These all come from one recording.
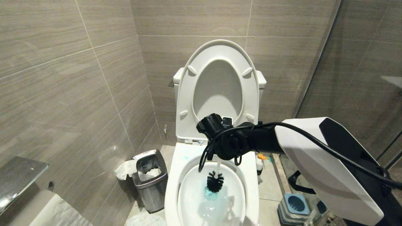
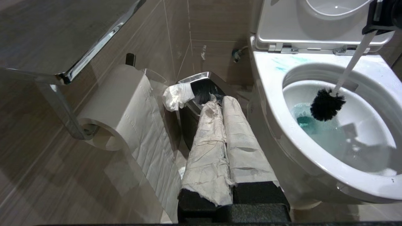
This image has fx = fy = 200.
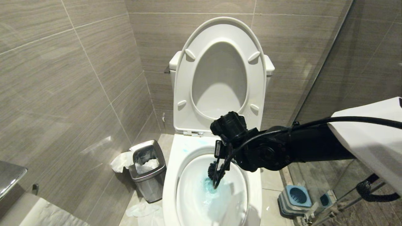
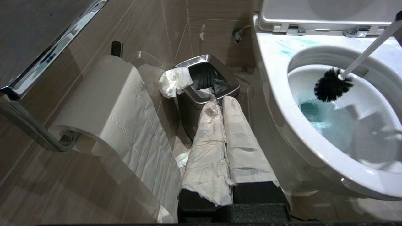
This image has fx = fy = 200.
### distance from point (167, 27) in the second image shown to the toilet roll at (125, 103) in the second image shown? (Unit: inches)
About 20.0 inches.

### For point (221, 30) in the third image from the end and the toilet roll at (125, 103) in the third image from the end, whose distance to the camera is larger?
Point (221, 30) in the third image from the end.

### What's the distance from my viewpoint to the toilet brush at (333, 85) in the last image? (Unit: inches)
About 25.1 inches.

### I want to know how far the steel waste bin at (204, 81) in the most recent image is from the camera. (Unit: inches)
About 33.4 inches.

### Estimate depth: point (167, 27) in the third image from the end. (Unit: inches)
About 27.1 inches.

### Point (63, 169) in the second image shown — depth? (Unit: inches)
About 11.2 inches.

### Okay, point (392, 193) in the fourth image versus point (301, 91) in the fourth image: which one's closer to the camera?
Point (392, 193) in the fourth image.

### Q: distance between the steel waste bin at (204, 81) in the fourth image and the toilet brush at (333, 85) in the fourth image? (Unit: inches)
About 17.9 inches.

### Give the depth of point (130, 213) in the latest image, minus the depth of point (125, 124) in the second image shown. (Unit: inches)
10.6 inches.

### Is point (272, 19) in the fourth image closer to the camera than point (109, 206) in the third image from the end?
No.

